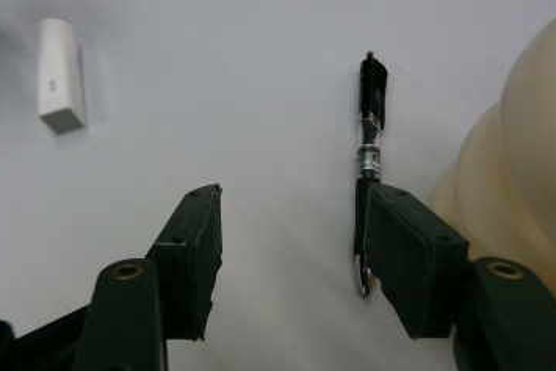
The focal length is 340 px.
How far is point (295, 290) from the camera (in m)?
0.15
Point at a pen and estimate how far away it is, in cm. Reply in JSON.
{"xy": [368, 118], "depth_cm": 18.3}
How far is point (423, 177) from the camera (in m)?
0.17
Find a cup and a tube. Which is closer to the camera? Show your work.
Cup: at (545, 147), depth: about 7.5 cm
Tube: at (58, 74), depth: about 20.8 cm
Depths: 7.5 < 20.8
Answer: cup
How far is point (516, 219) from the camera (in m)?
0.09
